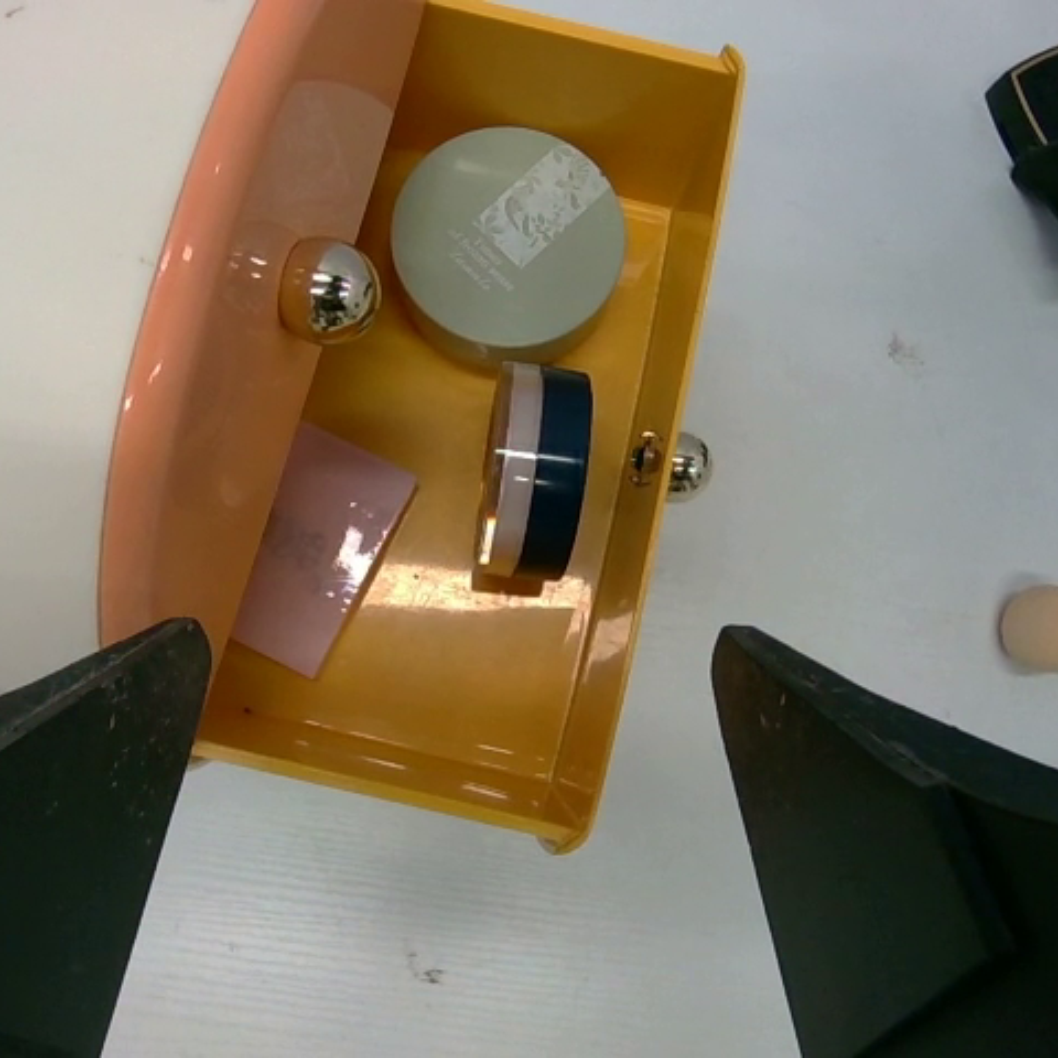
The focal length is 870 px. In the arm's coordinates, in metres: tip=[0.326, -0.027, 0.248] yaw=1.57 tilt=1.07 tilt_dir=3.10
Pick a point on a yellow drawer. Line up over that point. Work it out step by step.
Yellow drawer: at (468, 704)
Where the gripper would land: (443, 670)
Gap right in the image ≈ 0.008 m
Gap up in the image ≈ -0.011 m
Image right, in the arm's axes = (cos(yaw), sin(yaw)) = (cos(1.57), sin(1.57)) = (0.001, 1.000)
Image up, in the arm's axes = (-sin(yaw), cos(yaw)) = (-1.000, 0.001)
Move = gap right * image right + gap up * image up = 0.008 * (0.001, 1.000) + (-0.011) * (-1.000, 0.001) = (0.011, 0.008) m
Target = tip + move = (0.326, -0.027) + (0.011, 0.008) = (0.337, -0.019) m
Length of the move = sqrt(0.011^2 + 0.008^2) = 0.014 m
Lined up already (within 0.02 m)? 0.014 < 0.02, so yes
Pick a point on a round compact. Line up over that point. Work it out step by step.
Round compact: at (508, 219)
Where the gripper would land: (443, 670)
Gap right in the image ≈ 0.018 m
Gap up in the image ≈ 0.141 m
Image right, in the arm's axes = (cos(yaw), sin(yaw)) = (cos(1.57), sin(1.57)) = (0.001, 1.000)
Image up, in the arm's axes = (-sin(yaw), cos(yaw)) = (-1.000, 0.001)
Move = gap right * image right + gap up * image up = 0.018 * (0.001, 1.000) + 0.141 * (-1.000, 0.001) = (-0.141, 0.018) m
Target = tip + move = (0.326, -0.027) + (-0.141, 0.018) = (0.185, -0.009) m
Length of the move = sqrt((-0.141)^2 + 0.018^2) = 0.142 m
Lined up already (within 0.02 m)? 0.142 >= 0.02, so no
